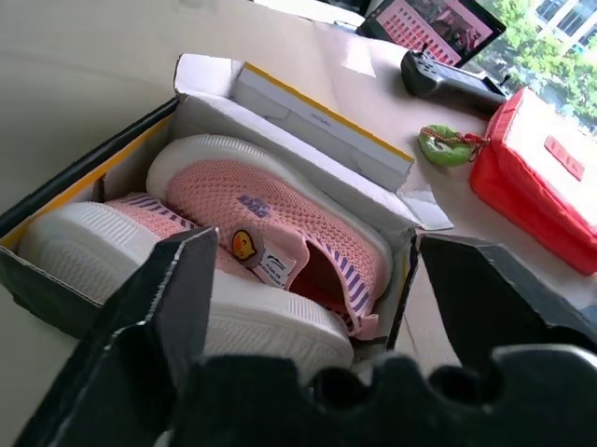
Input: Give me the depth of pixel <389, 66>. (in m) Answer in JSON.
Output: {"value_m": 0.550}
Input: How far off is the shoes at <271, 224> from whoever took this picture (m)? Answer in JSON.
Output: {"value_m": 0.185}
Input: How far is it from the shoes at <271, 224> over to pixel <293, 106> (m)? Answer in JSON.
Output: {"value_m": 0.119}
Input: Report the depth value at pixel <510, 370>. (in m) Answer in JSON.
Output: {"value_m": 0.050}
